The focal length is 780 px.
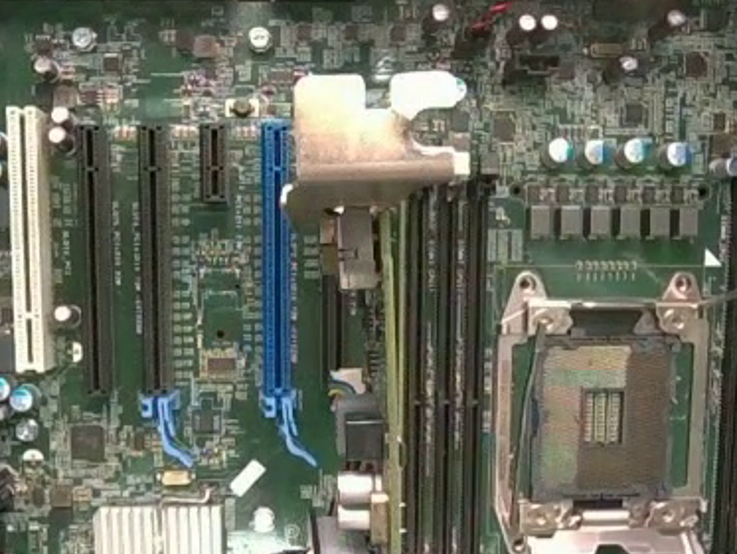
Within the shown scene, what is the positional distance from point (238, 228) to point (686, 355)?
0.17 m

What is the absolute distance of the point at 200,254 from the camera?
0.867 ft

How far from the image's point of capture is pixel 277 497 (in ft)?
0.88

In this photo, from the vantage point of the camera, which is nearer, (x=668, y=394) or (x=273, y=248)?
(x=273, y=248)

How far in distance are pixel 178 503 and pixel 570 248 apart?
6.41 inches

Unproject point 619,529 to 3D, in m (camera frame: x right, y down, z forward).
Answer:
(0.088, 0.089, 0.274)

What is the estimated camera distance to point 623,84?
0.28m

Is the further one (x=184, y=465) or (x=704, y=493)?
(x=704, y=493)

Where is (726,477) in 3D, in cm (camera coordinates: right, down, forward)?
(12.8, 7.2, 28.2)

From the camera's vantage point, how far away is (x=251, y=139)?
10.48 inches

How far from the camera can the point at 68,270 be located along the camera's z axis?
0.26m

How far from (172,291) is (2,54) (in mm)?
96

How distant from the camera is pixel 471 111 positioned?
0.903 feet

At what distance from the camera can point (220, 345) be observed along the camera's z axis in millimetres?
265

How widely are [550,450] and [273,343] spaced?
0.346 feet

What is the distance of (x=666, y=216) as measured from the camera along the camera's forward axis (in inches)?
10.93

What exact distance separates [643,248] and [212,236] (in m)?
0.15

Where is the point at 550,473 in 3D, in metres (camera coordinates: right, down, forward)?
(0.064, 0.070, 0.278)

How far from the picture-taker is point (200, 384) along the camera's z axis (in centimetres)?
26.4

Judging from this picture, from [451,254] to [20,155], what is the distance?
146 mm
